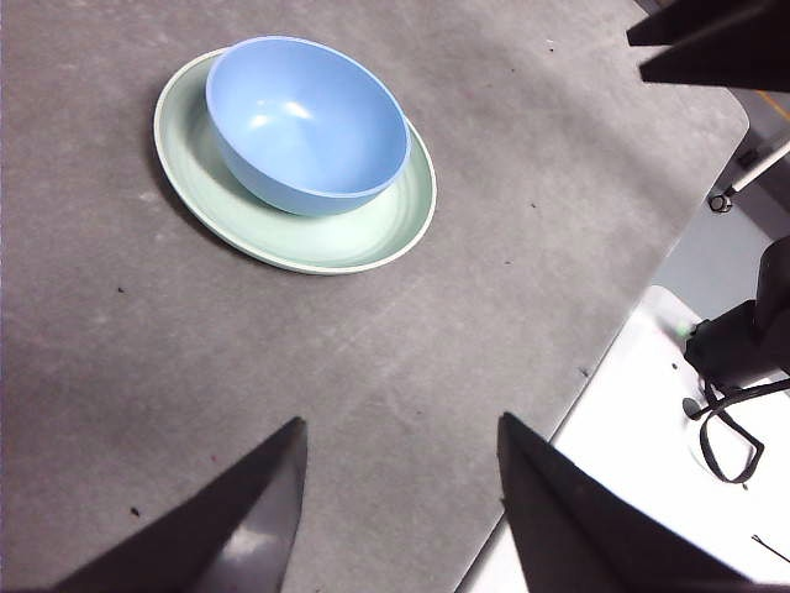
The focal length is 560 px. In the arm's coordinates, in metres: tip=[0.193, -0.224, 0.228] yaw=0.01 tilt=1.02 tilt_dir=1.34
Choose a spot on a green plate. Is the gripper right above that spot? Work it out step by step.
Green plate: at (395, 222)
Where the gripper would land: (261, 581)
Gap right in the picture ≈ 0.064 m
Gap up in the picture ≈ 0.245 m
Picture right, in the arm's axes = (cos(yaw), sin(yaw)) = (cos(0.01), sin(0.01)) = (1.000, 0.010)
Picture up, in the arm's axes = (-sin(yaw), cos(yaw)) = (-0.010, 1.000)
Move = gap right * picture right + gap up * picture up = 0.064 * (1.000, 0.010) + 0.245 * (-0.010, 1.000) = (0.062, 0.246) m
Goal = tip + move = (0.193, -0.224) + (0.062, 0.246) = (0.255, 0.022) m
Distance to move = sqrt(0.062^2 + 0.246^2) = 0.254 m
Lined up (within 0.02 m)? 0.254 >= 0.02, so no
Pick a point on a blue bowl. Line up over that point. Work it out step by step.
Blue bowl: at (306, 121)
Where the gripper would land: (261, 581)
Gap right in the picture ≈ -0.014 m, ignoring height (the point only appears right of the landing spot because of the viewpoint)
Gap up in the picture ≈ 0.319 m
Picture right, in the arm's axes = (cos(yaw), sin(yaw)) = (cos(0.01), sin(0.01)) = (1.000, 0.010)
Picture up, in the arm's axes = (-sin(yaw), cos(yaw)) = (-0.010, 1.000)
Move = gap right * picture right + gap up * picture up = -0.014 * (1.000, 0.010) + 0.319 * (-0.010, 1.000) = (-0.017, 0.319) m
Goal = tip + move = (0.193, -0.224) + (-0.017, 0.319) = (0.176, 0.095) m
Distance to move = sqrt((-0.017)^2 + 0.319^2) = 0.319 m
Lined up already (within 0.02 m)? 0.319 >= 0.02, so no
